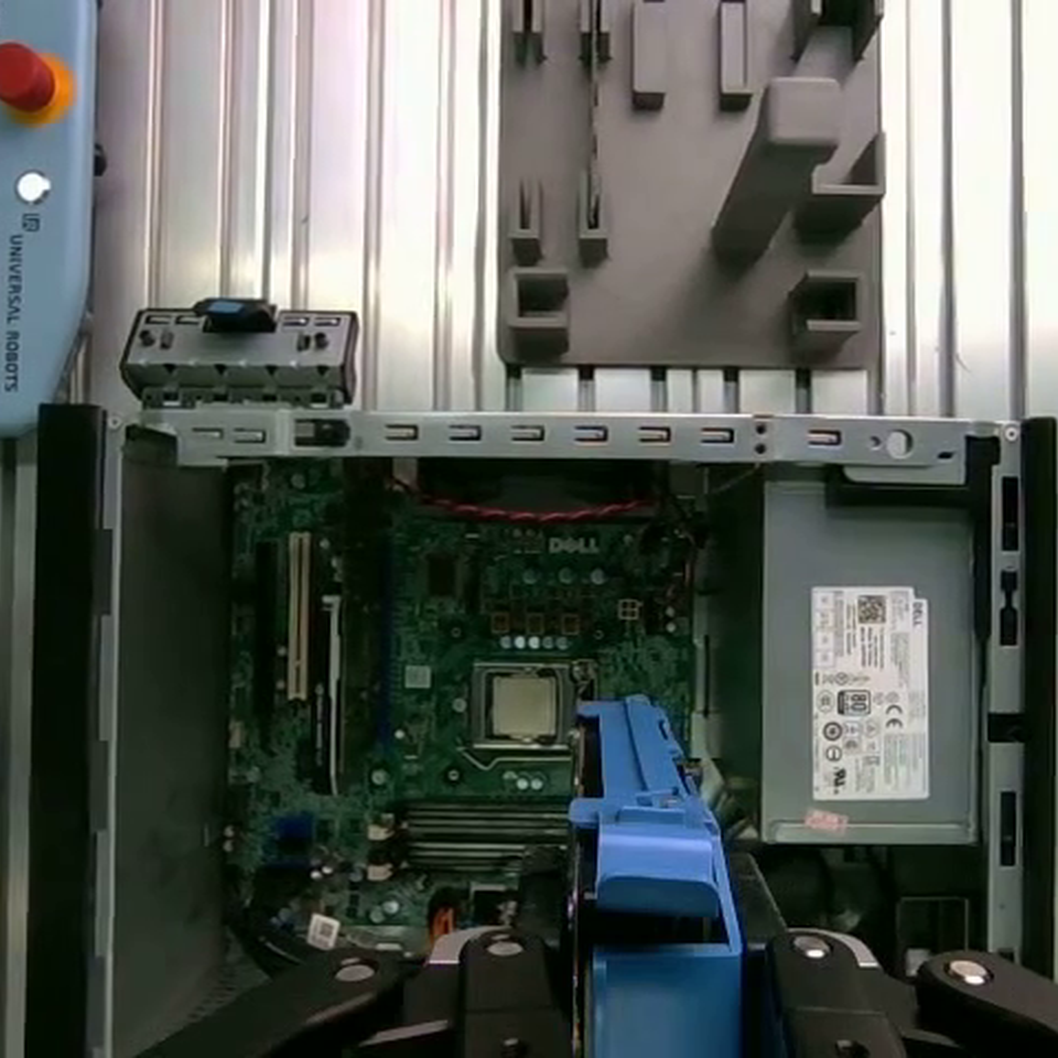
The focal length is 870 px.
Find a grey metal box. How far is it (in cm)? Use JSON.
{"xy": [865, 664], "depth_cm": 31.8}
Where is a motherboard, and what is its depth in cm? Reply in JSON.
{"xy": [481, 640], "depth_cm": 45.6}
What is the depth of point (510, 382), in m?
0.48
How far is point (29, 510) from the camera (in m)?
0.47
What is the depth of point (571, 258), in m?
0.47
